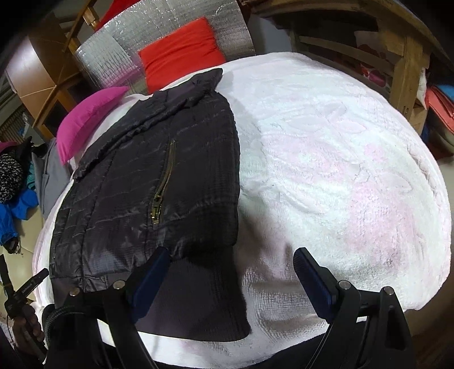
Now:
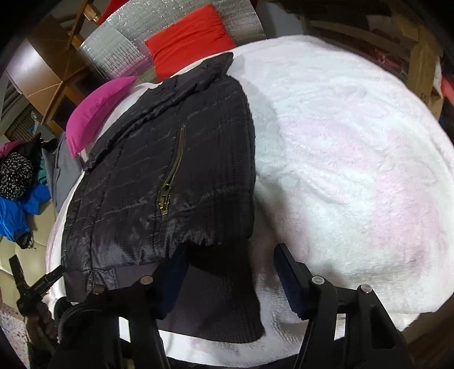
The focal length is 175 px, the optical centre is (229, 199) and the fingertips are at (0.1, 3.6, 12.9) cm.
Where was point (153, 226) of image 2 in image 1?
[145, 234]
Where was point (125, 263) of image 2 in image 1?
[117, 270]
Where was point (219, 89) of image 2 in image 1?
[208, 106]
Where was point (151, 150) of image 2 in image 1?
[142, 162]
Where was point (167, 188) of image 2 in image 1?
[158, 199]
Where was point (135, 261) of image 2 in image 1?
[127, 268]
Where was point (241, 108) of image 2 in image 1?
[228, 127]
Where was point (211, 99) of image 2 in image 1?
[200, 116]
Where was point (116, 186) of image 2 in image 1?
[107, 196]
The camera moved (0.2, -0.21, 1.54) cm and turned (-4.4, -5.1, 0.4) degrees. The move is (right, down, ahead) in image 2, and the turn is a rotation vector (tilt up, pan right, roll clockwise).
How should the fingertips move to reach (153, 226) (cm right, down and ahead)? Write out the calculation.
Same point in image 1: (145, 234)
Lens distortion: too large to triangulate
Estimated depth ~ 15.1 cm
Right of the camera ~ -7.2 cm
Down from the camera ~ 2.5 cm
From the fingertips = (right, down, depth) - fingertips = (-7.2, 2.5, 15.1) - (0.1, 3.6, 12.9) = (-7.3, -1.1, 2.2) cm
Between the fingers? no
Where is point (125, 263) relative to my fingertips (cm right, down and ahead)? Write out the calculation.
Same point in image 1: (117, 270)
Lens distortion: too large to triangulate
Estimated depth ~ 15.2 cm
Right of the camera ~ -11.0 cm
Down from the camera ~ 6.8 cm
From the fingertips = (right, down, depth) - fingertips = (-11.0, 6.8, 15.2) - (0.1, 3.6, 12.9) = (-11.1, 3.2, 2.3) cm
Between the fingers? no
